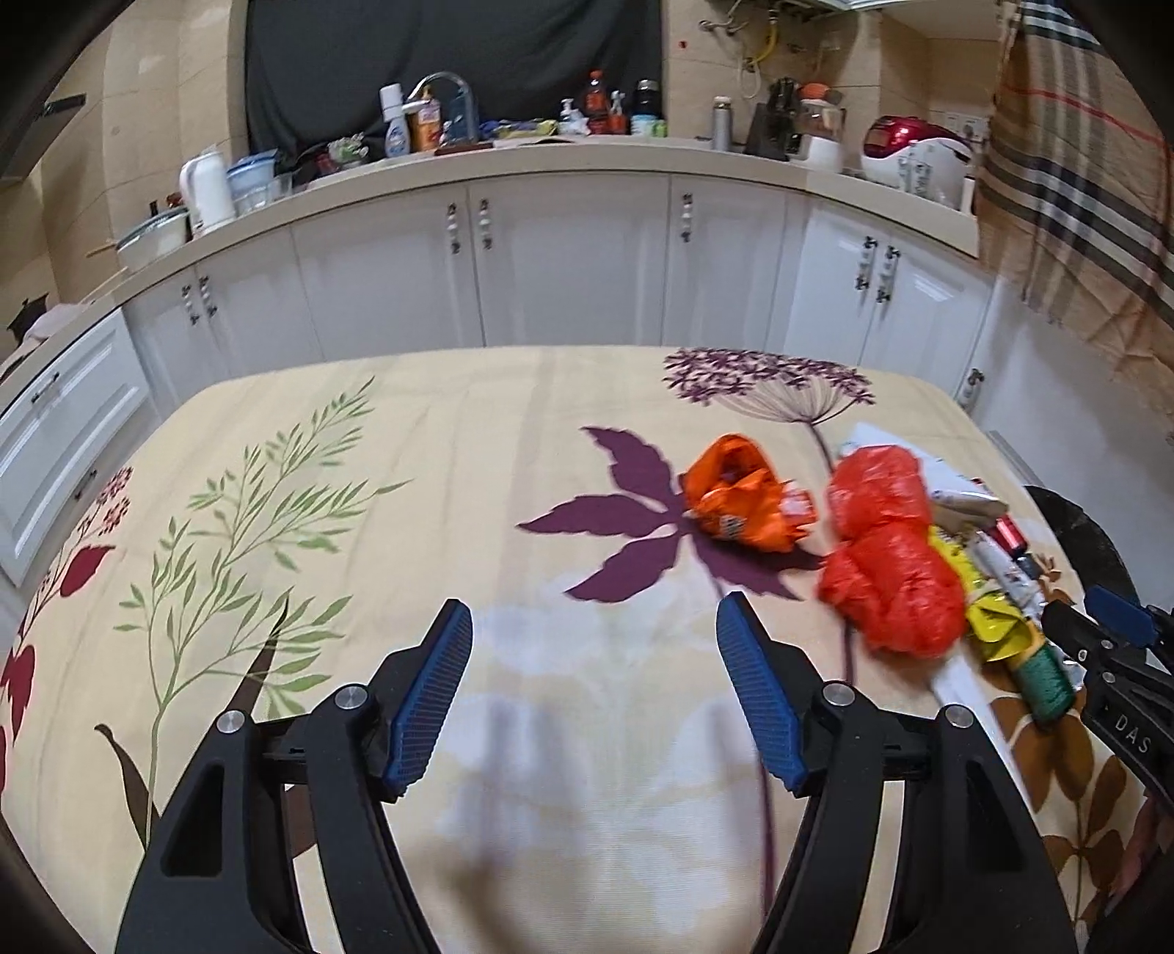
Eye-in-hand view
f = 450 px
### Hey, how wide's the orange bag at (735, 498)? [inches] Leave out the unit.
1.5

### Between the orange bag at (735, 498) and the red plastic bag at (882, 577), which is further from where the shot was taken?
orange bag

